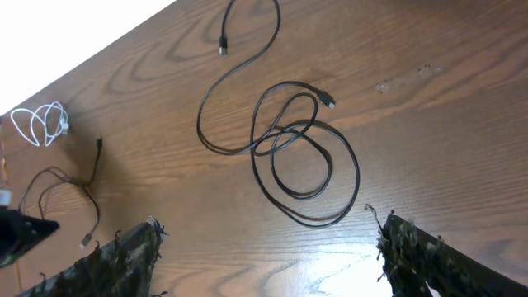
What translation of the gripper, in its own frame, lands the fingertips on the small plug seen at (223, 50)? A rough figure will do.
left 3 in, up 1 in, forward 17 in

